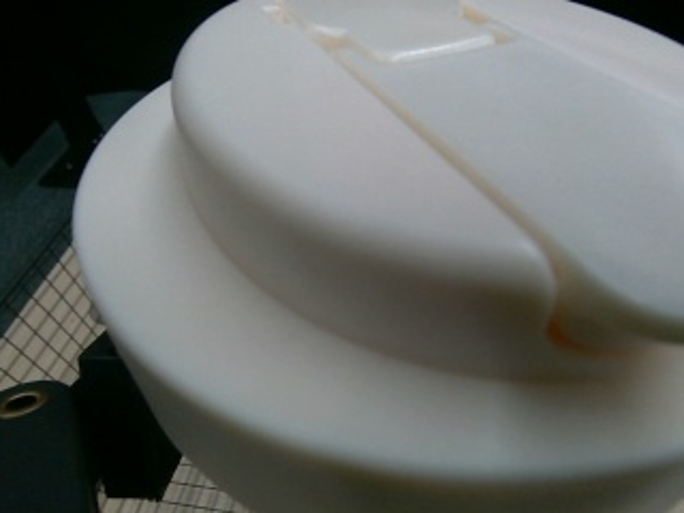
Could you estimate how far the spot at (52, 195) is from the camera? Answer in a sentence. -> The estimated depth of the spot at (52, 195) from the camera is 156.5 centimeters.
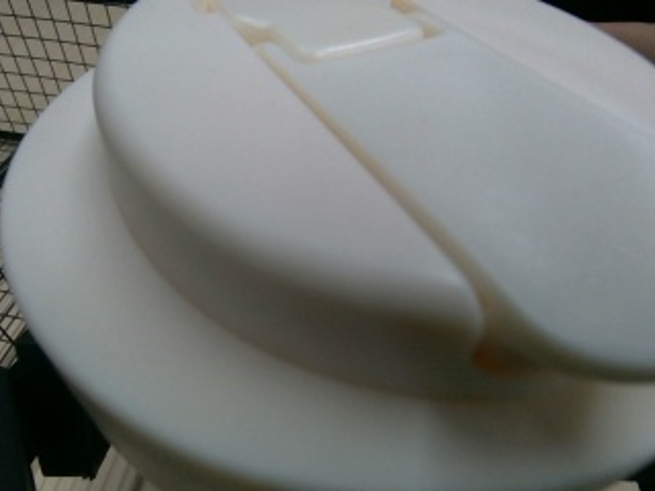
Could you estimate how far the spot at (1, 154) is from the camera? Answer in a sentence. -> The estimated depth of the spot at (1, 154) from the camera is 30.0 centimeters.
